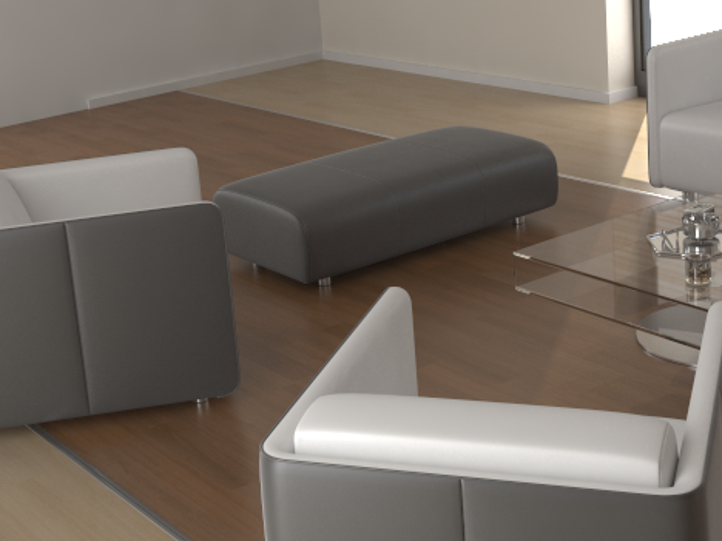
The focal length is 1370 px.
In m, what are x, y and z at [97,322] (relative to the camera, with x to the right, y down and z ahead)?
(-0.77, 0.16, 4.00)

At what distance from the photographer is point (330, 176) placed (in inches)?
210

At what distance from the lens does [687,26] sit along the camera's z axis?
7469mm

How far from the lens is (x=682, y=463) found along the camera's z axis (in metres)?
2.32

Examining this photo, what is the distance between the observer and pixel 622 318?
4.17 m

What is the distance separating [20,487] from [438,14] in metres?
5.55

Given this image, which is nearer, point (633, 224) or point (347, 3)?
point (633, 224)

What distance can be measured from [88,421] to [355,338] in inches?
60.9

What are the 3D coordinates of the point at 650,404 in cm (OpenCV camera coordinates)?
(82, 38, 405)

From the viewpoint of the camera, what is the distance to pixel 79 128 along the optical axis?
816 cm

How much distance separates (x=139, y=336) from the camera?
13.3ft

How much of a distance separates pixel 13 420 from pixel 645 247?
6.68 feet

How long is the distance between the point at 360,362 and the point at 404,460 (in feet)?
1.60

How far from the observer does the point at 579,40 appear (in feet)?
25.5

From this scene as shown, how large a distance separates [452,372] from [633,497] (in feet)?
7.02

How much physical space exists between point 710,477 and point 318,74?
23.4 ft

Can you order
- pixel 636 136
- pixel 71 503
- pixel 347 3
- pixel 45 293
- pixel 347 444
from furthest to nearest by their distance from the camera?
pixel 347 3 > pixel 636 136 > pixel 45 293 > pixel 71 503 > pixel 347 444

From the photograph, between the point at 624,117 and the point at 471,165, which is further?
the point at 624,117

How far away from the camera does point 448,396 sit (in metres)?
4.18

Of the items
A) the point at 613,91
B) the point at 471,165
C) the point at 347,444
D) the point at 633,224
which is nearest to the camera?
the point at 347,444

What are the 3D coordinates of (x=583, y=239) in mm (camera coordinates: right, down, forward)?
(722, -104, 4544)

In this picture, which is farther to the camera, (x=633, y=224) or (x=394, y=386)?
(x=633, y=224)

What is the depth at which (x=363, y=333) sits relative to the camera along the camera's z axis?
2923 mm
